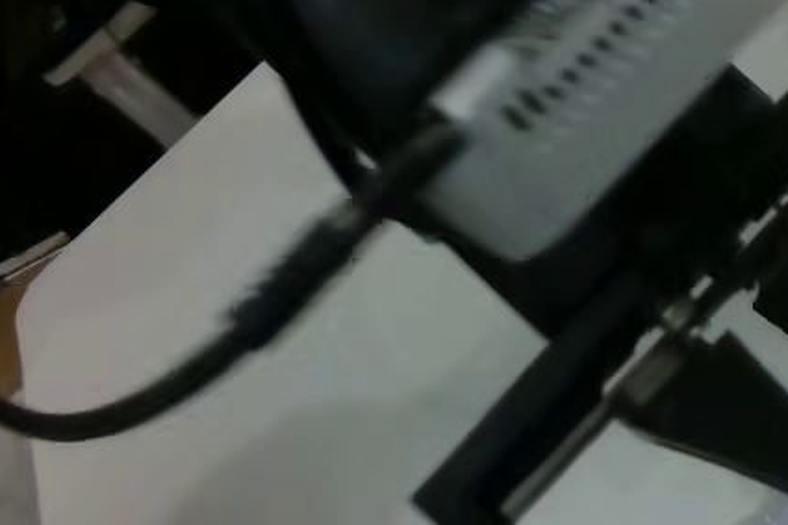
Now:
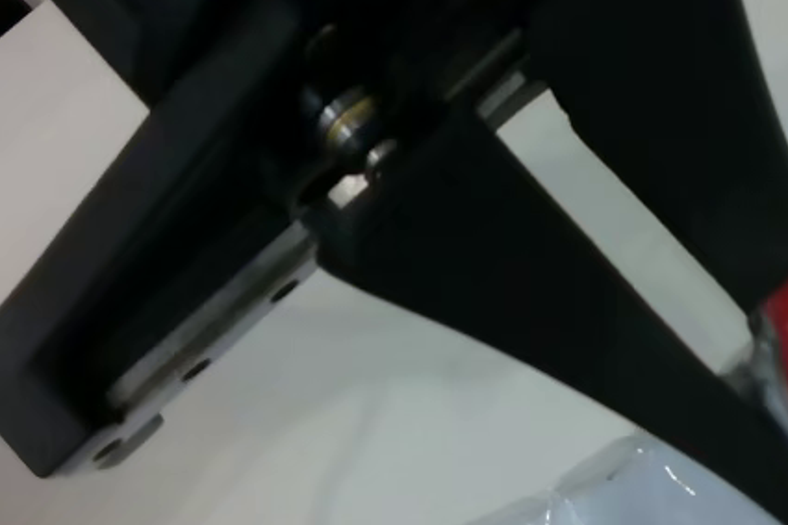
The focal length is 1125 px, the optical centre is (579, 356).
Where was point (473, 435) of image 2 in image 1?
[614, 524]
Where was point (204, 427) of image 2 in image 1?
out of view
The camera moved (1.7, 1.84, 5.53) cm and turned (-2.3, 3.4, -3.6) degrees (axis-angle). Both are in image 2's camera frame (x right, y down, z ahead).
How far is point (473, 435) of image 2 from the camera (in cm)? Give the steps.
In image 1: (614, 524)
Lens distortion: small
Without the rotation = (614, 524) rotated by (2.3, -3.4, 3.6) degrees = (538, 478)
Disparity in x = 538 - 473 = 65 px
Pixels from centre = 538 - 579 = -41 px
Depth = (focal length · move right - pixels from centre · move ahead) / disparity = (1125 · 1.7 - (-41) · 5.53) / 65 = (1912.5 - (-226.73)) / 65 = 2139.23 / 65 = 32.9 cm
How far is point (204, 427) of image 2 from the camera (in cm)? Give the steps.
In image 1: out of view, so can't triangulate
Depth ≈ 38.9 cm
